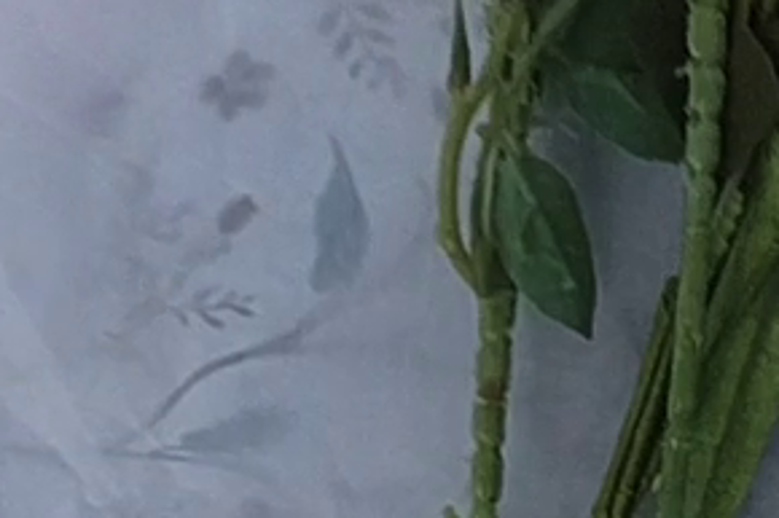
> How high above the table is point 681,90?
23 mm
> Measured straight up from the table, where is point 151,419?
0 mm
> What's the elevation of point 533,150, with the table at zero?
19 mm
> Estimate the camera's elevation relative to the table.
166 mm
